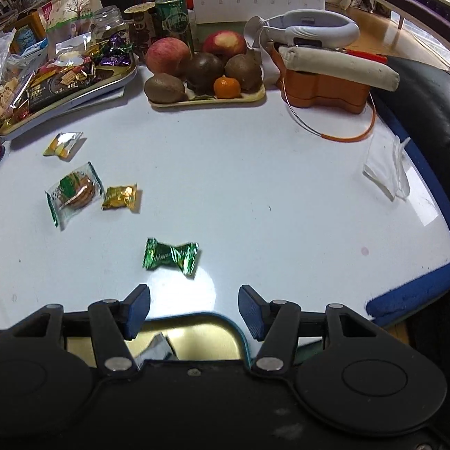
Which of the yellow packet at [63, 145] and the wrapped cookie is at the greater distance from the camera? yellow packet
Which of the white packet at [157, 350] and the gold candy at [119, 197] is at the greater distance from the camera? gold candy
Which of the gold tin tray and the orange case is at the greater distance from the camera? orange case
Could a parallel gripper set to 0.01 meters close around the gold candy at [119, 197]? Reply YES or NO. NO
What's the distance from my viewpoint to the green candy at [171, 256]? Measure in m. Just the number. 0.259
